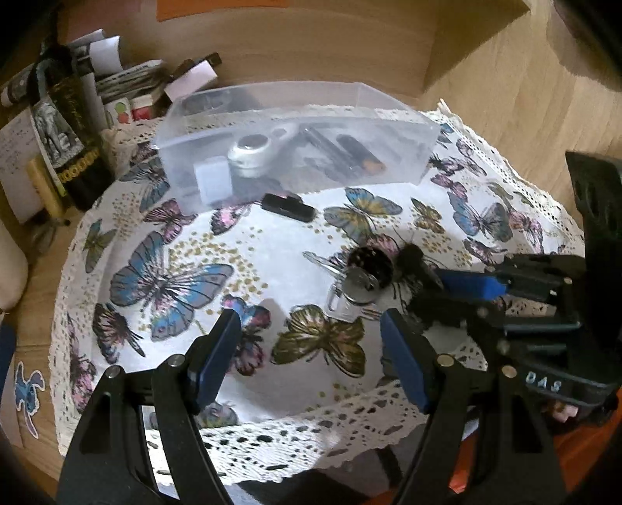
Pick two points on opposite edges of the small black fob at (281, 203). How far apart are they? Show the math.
Real size ≈ 4.7 cm
Edge pixels: (262, 197), (316, 214)
Size in the image = √((316 - 262)² + (214 - 197)²) = 57 px
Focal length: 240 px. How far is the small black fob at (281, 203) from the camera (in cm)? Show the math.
Depth = focal length × real size / size in the image = 240 × 4.7 / 57 = 19.8 cm
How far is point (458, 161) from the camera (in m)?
0.31
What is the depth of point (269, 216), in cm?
19.0
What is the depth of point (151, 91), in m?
0.20
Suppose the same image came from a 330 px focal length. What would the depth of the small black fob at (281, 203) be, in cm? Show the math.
Depth = focal length × real size / size in the image = 330 × 4.7 / 57 = 27.2 cm
